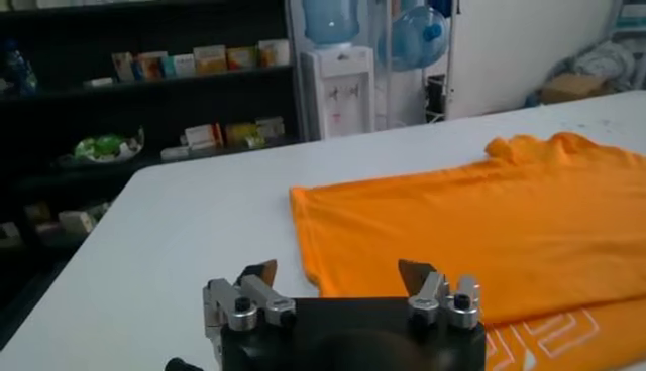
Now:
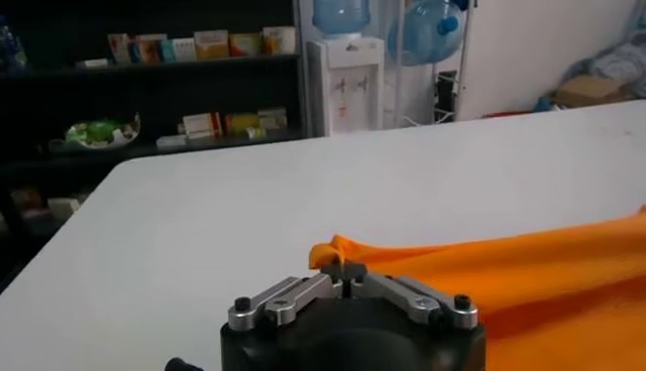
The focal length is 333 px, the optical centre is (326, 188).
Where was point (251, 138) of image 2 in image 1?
[251, 146]
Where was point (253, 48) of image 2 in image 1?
[250, 61]
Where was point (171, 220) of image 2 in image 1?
[189, 216]
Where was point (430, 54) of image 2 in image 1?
[418, 60]
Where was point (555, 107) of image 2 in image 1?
[541, 104]
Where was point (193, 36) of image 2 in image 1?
[192, 52]
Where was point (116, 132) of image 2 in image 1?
[122, 146]
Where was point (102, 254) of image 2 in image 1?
[135, 245]
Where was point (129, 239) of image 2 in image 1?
[156, 232]
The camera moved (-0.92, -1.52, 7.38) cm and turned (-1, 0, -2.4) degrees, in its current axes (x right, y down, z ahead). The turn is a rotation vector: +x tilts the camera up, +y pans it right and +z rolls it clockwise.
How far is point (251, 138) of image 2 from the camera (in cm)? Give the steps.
Match in image 1: (251, 146)
Lens distortion: small
Corrected for the turn = (251, 146) rotated by (1, 0, 2.4) degrees = (253, 137)
Parallax in x = 253 - 251 = 2 px, too small to triangulate
Depth ≈ 161.3 cm
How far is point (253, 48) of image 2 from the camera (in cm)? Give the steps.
Match in image 1: (250, 61)
Lens distortion: small
Corrected for the turn = (250, 61) rotated by (1, 0, 2.4) degrees = (255, 51)
Parallax in y = 51 - 48 = 3 px, too small to triangulate
Depth ≈ 159.3 cm
